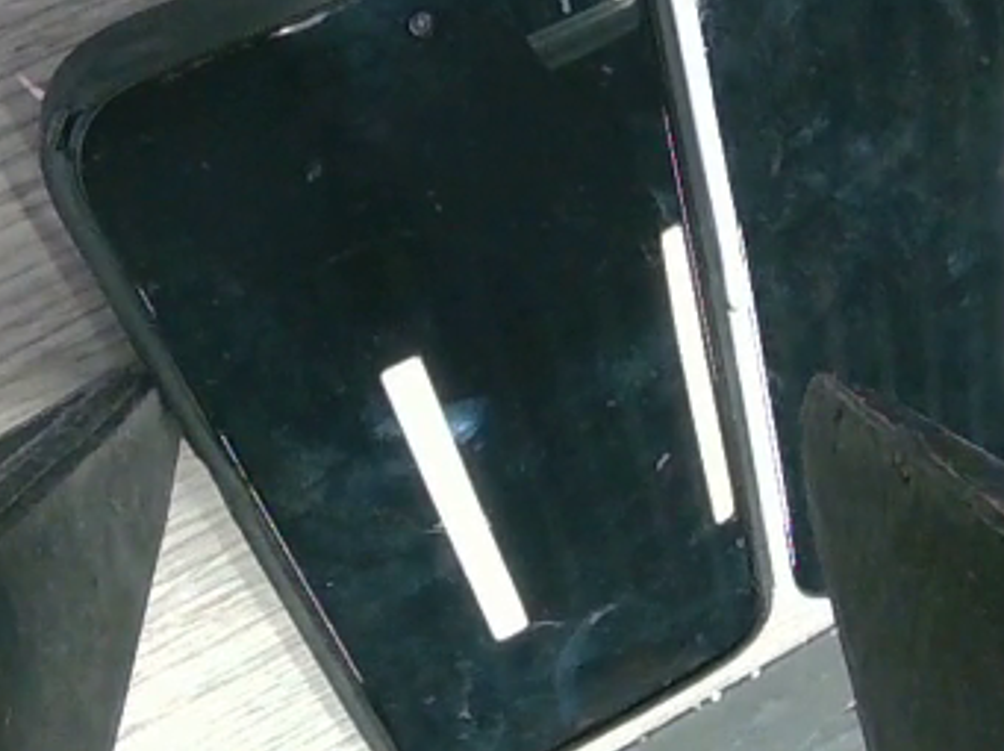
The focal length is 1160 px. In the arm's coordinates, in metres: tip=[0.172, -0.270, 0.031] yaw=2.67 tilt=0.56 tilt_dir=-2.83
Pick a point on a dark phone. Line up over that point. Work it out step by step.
Dark phone: at (393, 393)
Where the gripper would land: (464, 362)
Gap right in the picture ≈ -0.010 m
Gap up in the picture ≈ -0.002 m
Picture right, in the arm's axes = (cos(yaw), sin(yaw)) = (cos(2.67), sin(2.67)) = (-0.891, 0.454)
Picture up, in the arm's axes = (-sin(yaw), cos(yaw)) = (-0.454, -0.891)
Move = gap right × picture right + gap up × picture up = -0.010 × (-0.891, 0.454) + (-0.002) × (-0.454, -0.891) = (0.010, -0.003) m
Goal = tip + move = (0.172, -0.270) + (0.010, -0.003) = (0.182, -0.273) m
Distance to move = √(0.010² + (-0.003)²) = 0.010 m
Lined up to begin with (within 0.02 m)? 0.010 < 0.02, so yes
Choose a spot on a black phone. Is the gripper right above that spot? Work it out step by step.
Black phone: at (428, 455)
Where the gripper would land: (464, 362)
Gap right in the picture ≈ -0.005 m
Gap up in the picture ≈ -0.014 m
Picture right, in the arm's axes = (cos(yaw), sin(yaw)) = (cos(2.67), sin(2.67)) = (-0.891, 0.454)
Picture up, in the arm's axes = (-sin(yaw), cos(yaw)) = (-0.454, -0.891)
Move = gap right × picture right + gap up × picture up = -0.005 × (-0.891, 0.454) + (-0.014) × (-0.454, -0.891) = (0.011, 0.010) m
Goal = tip + move = (0.172, -0.270) + (0.011, 0.010) = (0.183, -0.260) m
Distance to move = √(0.011² + 0.010²) = 0.015 m
Lined up (within 0.02 m)? 0.015 < 0.02, so yes
